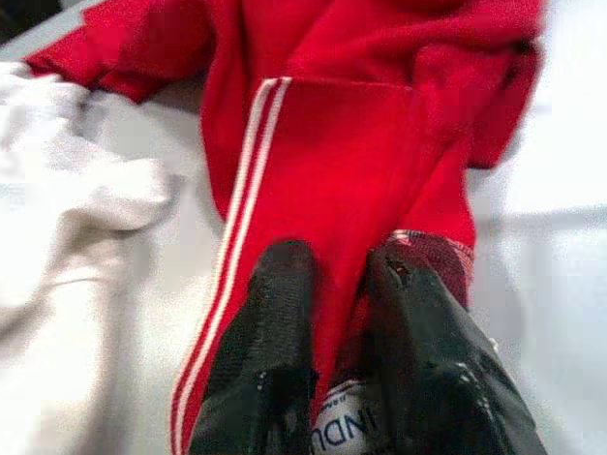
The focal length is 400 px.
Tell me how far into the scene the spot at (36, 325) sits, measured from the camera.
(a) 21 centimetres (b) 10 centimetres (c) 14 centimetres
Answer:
c
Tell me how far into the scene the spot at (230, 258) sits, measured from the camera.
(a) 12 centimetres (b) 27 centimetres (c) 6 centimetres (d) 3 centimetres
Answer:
a
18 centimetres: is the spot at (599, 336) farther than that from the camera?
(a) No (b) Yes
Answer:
a
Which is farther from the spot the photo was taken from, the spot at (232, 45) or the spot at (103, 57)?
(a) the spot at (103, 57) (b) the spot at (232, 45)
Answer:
a
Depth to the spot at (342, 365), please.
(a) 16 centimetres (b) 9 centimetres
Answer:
b
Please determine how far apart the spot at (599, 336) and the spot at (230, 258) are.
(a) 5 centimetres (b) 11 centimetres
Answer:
b
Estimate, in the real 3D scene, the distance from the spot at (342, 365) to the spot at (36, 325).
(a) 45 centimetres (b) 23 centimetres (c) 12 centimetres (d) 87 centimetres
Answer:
c
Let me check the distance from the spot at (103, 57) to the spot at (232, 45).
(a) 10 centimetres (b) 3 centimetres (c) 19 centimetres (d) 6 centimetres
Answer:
c
